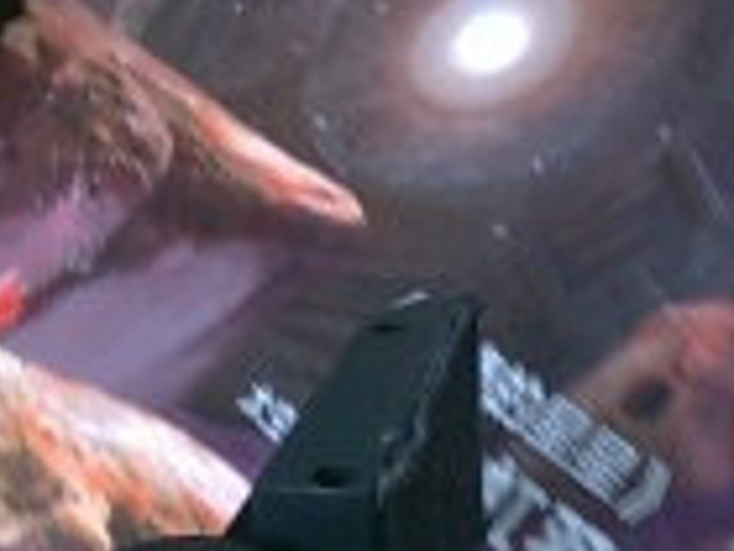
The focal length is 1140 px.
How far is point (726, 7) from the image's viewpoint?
0.113m

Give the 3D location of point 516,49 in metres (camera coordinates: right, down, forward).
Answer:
(0.017, -0.025, 0.126)

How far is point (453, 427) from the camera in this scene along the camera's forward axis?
86mm

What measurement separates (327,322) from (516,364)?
0.070 feet

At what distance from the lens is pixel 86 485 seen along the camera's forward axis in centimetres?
11.5

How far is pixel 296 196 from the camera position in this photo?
12.8 cm

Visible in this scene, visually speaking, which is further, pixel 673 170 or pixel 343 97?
pixel 343 97

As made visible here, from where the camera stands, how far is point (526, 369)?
3.92 inches

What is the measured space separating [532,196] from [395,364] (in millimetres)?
32

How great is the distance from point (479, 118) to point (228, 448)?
4.2 cm

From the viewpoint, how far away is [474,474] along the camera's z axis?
92 mm

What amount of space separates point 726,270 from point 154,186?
0.232 feet

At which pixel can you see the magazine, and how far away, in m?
[574, 39], 0.122 m

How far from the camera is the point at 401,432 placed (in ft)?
0.246

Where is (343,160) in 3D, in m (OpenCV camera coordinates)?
(-0.002, -0.012, 0.128)

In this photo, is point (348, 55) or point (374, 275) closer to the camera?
point (374, 275)

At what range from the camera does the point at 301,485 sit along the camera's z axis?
68 mm
